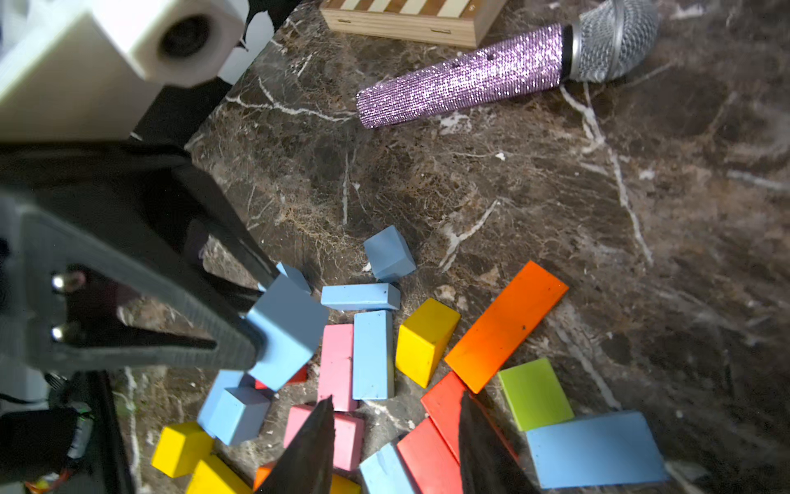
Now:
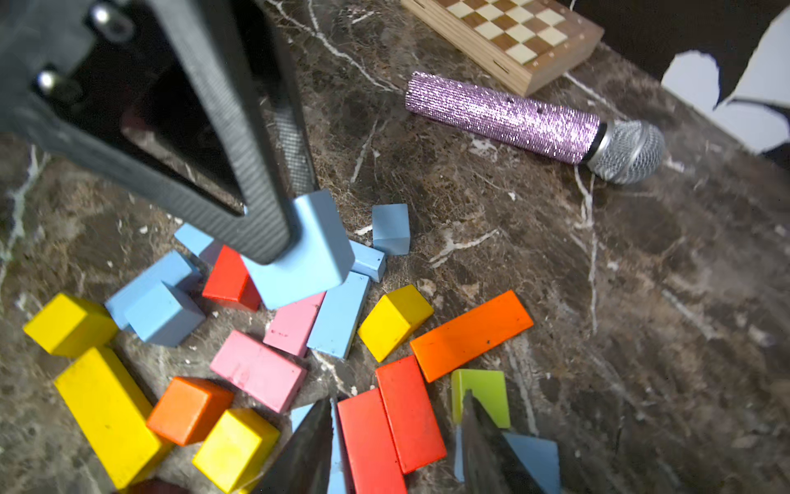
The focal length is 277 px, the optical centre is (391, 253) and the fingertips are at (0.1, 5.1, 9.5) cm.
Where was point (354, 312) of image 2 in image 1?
[384, 348]
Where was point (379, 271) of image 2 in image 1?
[391, 301]
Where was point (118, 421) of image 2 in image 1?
out of view
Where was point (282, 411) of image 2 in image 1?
[354, 465]
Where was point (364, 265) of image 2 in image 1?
[374, 303]
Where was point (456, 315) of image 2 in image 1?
[484, 309]
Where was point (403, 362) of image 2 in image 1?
[444, 381]
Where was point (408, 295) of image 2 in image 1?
[427, 313]
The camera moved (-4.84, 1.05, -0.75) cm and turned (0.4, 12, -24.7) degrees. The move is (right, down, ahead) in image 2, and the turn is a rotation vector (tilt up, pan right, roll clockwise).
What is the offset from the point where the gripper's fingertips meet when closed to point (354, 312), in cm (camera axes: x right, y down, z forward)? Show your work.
In image 1: (384, 348)
Lens distortion: small
Corrected for the turn = (384, 348) rotated by (-0.4, -12, 24.7) degrees = (285, 329)
Disparity in x = 285 - 354 = -69 px
Pixels from centre = 285 - 391 = -106 px
Depth = (focal length * move right - pixels from centre * move ahead) / disparity = (277 * (-4.84) - (-106) * (-0.75)) / (-69) = (-1340.68 - 79.5) / (-69) = -1420.18 / (-69) = 20.6 cm
Right of the camera ~ -2.7 cm
Down from the camera ~ 4.0 cm
Offset = (right, down, depth) - fingertips = (-2.7, 4.0, 20.6) - (0.1, 5.1, 9.5) = (-2.8, -1.1, 11.1) cm
Between the fingers? no
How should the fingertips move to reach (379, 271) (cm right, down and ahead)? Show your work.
In image 1: (391, 301)
Lens distortion: small
Corrected for the turn = (391, 301) rotated by (-0.4, -12, 24.7) degrees = (313, 287)
Disparity in x = 313 - 379 = -66 px
Pixels from centre = 313 - 391 = -78 px
Depth = (focal length * move right - pixels from centre * move ahead) / disparity = (277 * (-4.84) - (-78) * (-0.75)) / (-66) = (-1340.68 - 58.5) / (-66) = -1399.18 / (-66) = 21.2 cm
Right of the camera = (x - centre x) * depth / focal length = (379 - 391) * 21.2 / 277 = -0.9 cm
Down from the camera = (y - centre y) * depth / focal length = (271 - 253) * 21.2 / 277 = 1.4 cm
Offset = (right, down, depth) - fingertips = (-0.9, 1.4, 21.2) - (0.1, 5.1, 9.5) = (-1.0, -3.7, 11.7) cm
Between the fingers? no
